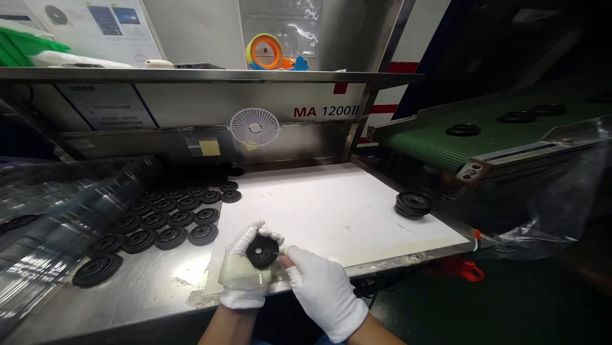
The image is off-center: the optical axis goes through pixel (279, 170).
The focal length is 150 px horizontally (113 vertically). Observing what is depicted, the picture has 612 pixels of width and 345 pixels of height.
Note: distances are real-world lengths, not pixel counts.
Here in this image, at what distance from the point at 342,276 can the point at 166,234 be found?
1.230 ft

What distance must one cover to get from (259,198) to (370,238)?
31.7 cm

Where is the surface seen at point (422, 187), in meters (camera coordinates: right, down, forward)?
(0.837, 0.131, 0.877)

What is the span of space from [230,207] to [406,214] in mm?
482

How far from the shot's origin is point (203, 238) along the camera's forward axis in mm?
338

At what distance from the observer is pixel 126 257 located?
12.27 inches

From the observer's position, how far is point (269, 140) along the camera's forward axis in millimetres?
504

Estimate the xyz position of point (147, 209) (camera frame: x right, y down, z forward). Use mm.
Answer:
(-380, 148, 428)

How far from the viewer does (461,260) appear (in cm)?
35.0

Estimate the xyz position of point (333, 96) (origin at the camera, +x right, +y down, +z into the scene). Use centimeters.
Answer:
(22.4, -40.7, 62.9)

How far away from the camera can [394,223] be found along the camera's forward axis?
381 millimetres

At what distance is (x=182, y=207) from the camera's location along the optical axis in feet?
1.43

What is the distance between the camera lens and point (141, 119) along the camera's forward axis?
0.55m

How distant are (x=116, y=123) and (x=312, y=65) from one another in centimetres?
75.9

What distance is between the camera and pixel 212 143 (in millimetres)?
607

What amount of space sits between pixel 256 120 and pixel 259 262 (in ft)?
1.45

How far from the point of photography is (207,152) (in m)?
0.63
